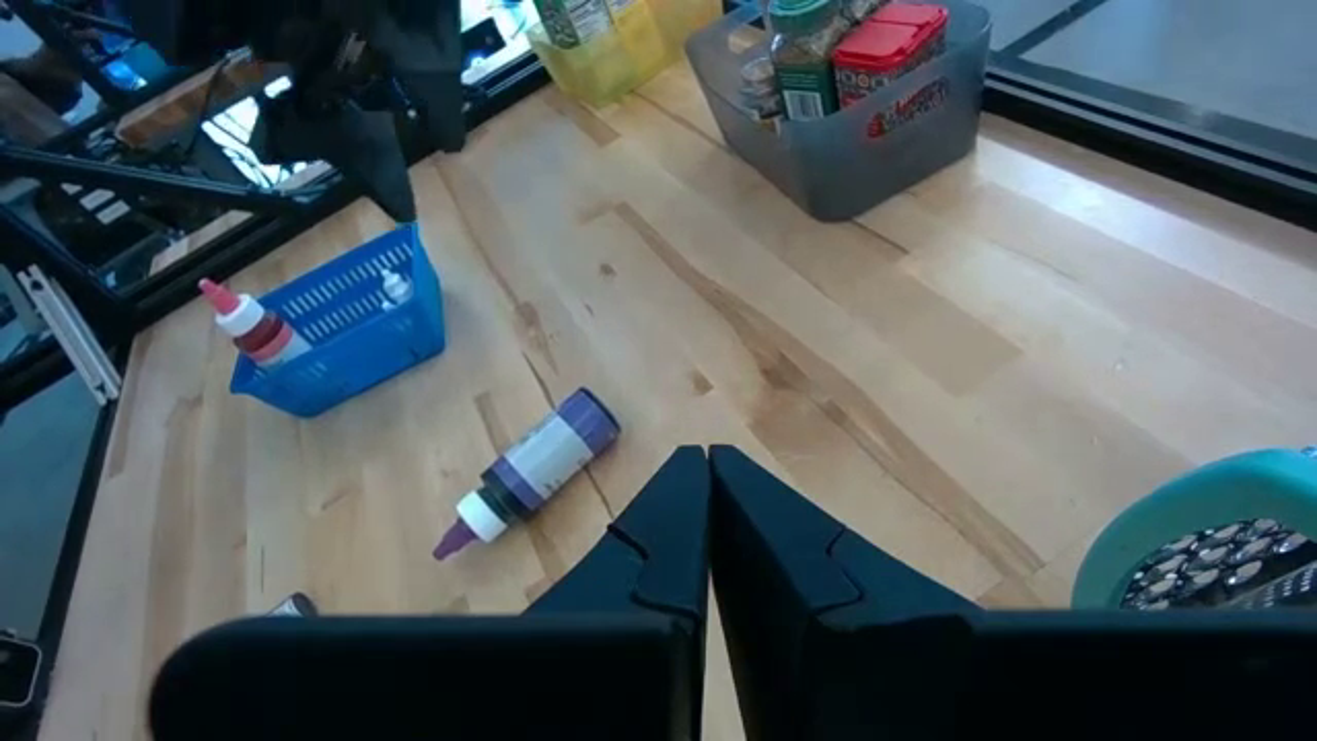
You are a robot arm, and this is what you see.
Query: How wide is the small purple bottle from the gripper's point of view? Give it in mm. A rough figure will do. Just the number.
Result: 34
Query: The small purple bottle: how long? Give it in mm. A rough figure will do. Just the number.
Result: 121
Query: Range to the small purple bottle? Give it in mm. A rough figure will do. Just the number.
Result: 361
